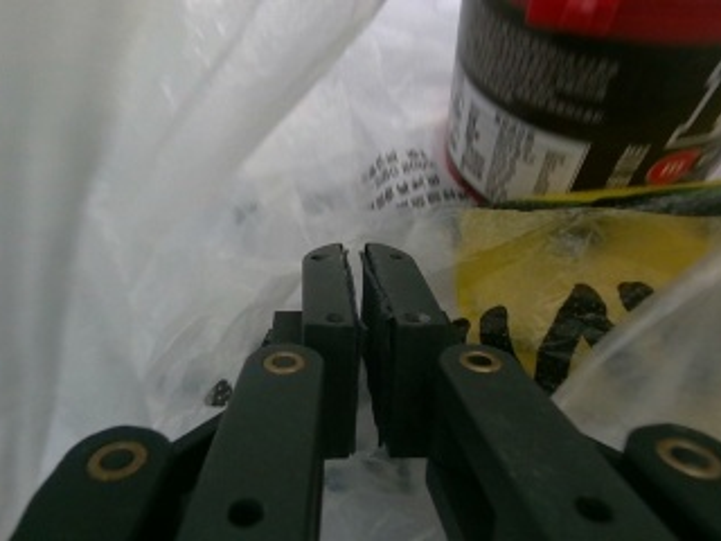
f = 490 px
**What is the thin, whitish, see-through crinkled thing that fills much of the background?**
It is a plastic bag.

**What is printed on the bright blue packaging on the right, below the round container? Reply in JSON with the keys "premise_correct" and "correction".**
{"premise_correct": false, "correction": "The packaging on the right below the round container is yellow, not blue, and it has large black markings on it."}

**Is point (395, 260) located more distant from the camera compared to point (318, 352)? True or false?**
True

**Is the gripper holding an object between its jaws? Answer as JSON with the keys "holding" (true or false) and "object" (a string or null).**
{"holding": false, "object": null}

**depth of the can near (627, 95)
Measure in centimetres. Round it. Leave out the unit.**
10

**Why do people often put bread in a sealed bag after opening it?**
Sealing it keeps the bread from drying out and going stale quickly.

